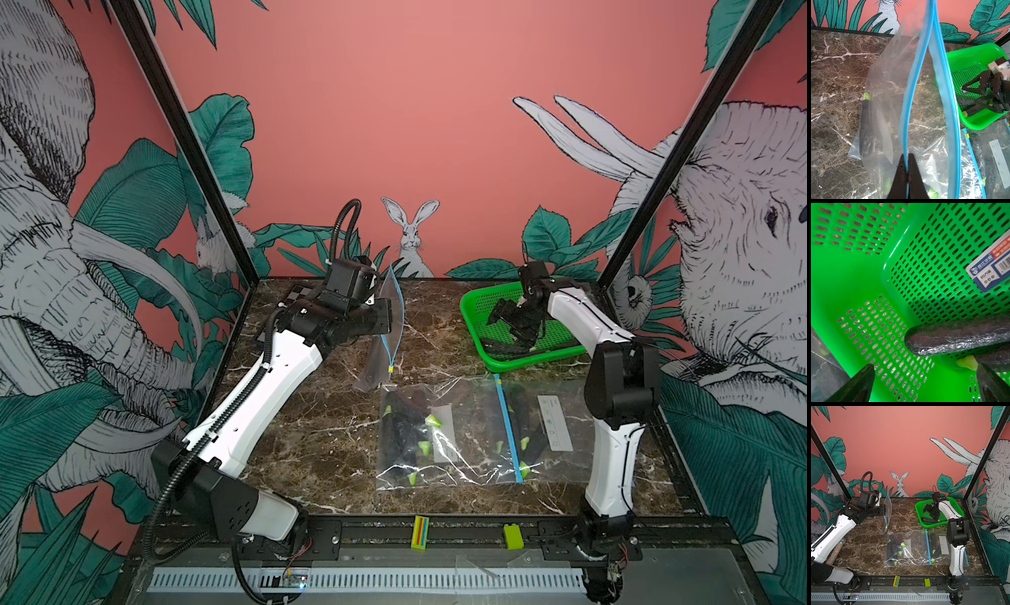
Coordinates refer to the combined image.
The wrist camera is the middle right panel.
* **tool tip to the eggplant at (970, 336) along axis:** 30 millimeters
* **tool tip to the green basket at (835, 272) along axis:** 60 millimeters
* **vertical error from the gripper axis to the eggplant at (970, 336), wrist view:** 8 millimeters up
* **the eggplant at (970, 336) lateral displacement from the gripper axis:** 48 millimeters right
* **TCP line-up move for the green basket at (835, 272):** 98 millimeters left, then 64 millimeters up
